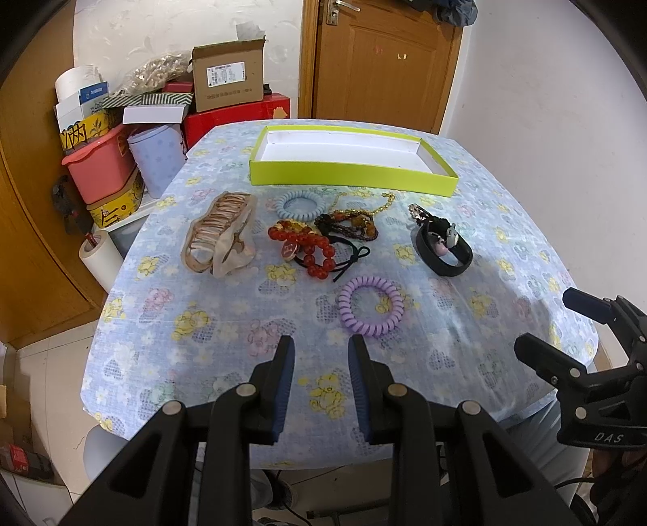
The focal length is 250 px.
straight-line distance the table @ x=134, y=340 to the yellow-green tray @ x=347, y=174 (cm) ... 28.5
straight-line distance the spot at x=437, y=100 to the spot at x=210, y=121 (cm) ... 124.8
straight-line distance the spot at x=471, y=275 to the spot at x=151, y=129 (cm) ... 88.4
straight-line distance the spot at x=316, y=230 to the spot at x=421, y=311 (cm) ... 12.5
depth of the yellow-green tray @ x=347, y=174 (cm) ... 28.5
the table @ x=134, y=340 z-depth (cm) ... 15.3
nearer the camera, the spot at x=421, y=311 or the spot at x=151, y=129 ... spot at x=421, y=311
